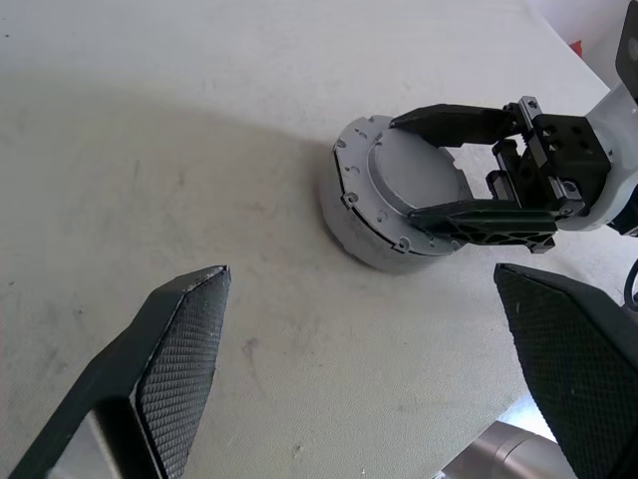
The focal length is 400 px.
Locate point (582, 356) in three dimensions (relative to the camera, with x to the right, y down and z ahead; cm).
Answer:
(4.6, 2.0, 6.8)

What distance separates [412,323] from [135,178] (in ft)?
0.537

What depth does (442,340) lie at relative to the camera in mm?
219

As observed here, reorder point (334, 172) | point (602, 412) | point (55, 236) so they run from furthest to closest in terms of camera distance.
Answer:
point (334, 172) > point (55, 236) > point (602, 412)

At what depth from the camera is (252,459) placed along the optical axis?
0.514 feet

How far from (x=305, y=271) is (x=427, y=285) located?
7.7cm

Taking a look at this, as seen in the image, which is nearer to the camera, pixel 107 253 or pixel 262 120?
pixel 107 253

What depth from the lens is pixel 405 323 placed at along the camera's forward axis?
0.706ft

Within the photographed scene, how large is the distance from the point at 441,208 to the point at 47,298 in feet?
0.577

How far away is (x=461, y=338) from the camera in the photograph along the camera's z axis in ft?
0.737

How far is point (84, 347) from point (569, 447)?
0.161m

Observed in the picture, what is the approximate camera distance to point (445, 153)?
23.3 cm

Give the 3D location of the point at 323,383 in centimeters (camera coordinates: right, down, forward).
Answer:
(0.2, 6.5, 18.2)

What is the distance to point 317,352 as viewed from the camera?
18.8 cm

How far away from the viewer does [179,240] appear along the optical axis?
0.189m

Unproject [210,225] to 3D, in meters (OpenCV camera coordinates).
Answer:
(-0.055, -0.009, 0.199)

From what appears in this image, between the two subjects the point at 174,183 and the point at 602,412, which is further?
the point at 174,183

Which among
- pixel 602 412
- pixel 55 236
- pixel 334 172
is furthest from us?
pixel 334 172

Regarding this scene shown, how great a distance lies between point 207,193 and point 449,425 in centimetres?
17.1

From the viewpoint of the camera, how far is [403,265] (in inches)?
8.43

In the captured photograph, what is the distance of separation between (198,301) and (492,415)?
192 millimetres

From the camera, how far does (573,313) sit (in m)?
0.071

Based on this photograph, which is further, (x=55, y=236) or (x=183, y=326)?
(x=55, y=236)
